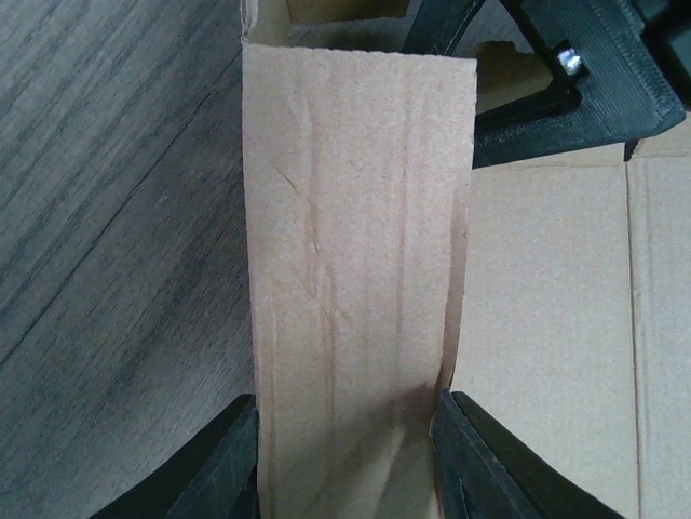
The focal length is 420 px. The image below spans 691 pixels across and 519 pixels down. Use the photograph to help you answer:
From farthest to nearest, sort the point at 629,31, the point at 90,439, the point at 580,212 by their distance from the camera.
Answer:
the point at 580,212 → the point at 90,439 → the point at 629,31

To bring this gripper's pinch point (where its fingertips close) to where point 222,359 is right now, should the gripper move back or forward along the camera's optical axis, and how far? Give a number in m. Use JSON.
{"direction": "forward", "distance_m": 0.076}

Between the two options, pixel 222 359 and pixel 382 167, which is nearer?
pixel 382 167

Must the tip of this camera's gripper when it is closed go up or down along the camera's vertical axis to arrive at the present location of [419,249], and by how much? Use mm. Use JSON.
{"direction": "up", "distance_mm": 38}

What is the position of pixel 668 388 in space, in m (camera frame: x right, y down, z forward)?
(0.145, 0.057, 0.190)

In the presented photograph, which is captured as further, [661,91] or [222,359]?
[222,359]

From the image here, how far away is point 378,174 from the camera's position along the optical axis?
92 millimetres

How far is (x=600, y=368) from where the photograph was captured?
0.19 meters

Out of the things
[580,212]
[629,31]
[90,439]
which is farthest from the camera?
[580,212]

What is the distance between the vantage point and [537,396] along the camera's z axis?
0.19m

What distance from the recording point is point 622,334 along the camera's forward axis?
0.19 metres

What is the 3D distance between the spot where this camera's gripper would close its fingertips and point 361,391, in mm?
6

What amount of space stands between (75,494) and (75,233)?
0.339 feet

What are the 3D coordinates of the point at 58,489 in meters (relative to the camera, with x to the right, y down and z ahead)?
(-0.115, 0.089, 0.165)

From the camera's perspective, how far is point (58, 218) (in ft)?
0.55

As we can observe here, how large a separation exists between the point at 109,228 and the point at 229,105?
69 millimetres

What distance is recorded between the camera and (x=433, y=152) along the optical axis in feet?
0.31

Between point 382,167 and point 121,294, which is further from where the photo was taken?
point 121,294

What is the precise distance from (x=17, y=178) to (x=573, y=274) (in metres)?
0.24

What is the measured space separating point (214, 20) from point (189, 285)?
0.11m

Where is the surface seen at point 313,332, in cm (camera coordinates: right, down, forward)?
(-0.8, 1.5, 9.3)

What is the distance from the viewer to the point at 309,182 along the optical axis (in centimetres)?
9.0

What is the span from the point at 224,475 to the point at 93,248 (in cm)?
13.8

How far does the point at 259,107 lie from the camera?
8.8 cm

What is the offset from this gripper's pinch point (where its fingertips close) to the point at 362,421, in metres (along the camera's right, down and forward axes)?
(0.002, 0.001, 0.001)

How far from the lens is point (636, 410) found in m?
0.19

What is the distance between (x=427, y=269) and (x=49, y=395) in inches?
6.33
